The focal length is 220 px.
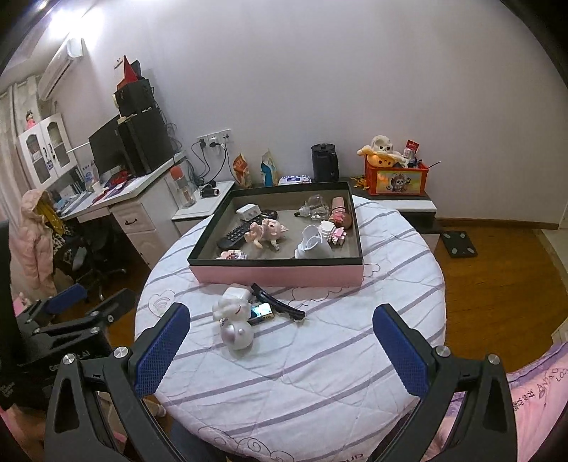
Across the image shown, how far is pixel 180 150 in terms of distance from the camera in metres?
1.28

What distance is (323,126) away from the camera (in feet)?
3.53

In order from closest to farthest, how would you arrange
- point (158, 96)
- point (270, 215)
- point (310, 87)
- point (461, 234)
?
point (270, 215)
point (310, 87)
point (158, 96)
point (461, 234)

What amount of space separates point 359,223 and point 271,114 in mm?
969

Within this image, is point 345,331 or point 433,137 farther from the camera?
point 433,137

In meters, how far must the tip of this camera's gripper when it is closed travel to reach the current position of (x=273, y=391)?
0.16

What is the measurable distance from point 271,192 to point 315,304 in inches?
11.34

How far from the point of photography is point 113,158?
1.20 m

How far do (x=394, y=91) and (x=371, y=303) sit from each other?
116.7 cm

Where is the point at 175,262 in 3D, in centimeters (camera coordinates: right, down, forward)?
(-22.4, 4.0, 43.2)

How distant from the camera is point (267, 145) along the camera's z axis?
3.958ft

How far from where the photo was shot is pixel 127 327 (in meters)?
1.16

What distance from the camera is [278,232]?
40.4 cm

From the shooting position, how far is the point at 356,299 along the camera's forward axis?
0.967ft

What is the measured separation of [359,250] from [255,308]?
17.2 centimetres

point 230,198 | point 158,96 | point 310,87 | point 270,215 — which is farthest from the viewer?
point 158,96

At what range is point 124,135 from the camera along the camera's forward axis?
886 mm

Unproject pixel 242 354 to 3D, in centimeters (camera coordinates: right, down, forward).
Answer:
(-4.9, 14.7, 26.4)

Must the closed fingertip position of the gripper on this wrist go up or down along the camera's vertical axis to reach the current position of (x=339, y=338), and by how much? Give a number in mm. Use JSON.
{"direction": "down", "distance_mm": 86}

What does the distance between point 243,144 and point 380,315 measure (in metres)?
1.32

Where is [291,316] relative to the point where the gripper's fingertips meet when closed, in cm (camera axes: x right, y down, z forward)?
(1.5, 6.6, 16.8)

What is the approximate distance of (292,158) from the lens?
123.3 cm

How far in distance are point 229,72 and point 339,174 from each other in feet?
2.93

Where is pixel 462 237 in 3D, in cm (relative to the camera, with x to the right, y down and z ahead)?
(131.1, -4.2, 117.4)

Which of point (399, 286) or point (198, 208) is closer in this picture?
point (399, 286)

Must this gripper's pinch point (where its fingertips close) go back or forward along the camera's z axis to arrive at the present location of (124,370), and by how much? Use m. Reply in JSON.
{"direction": "back", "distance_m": 0.075}
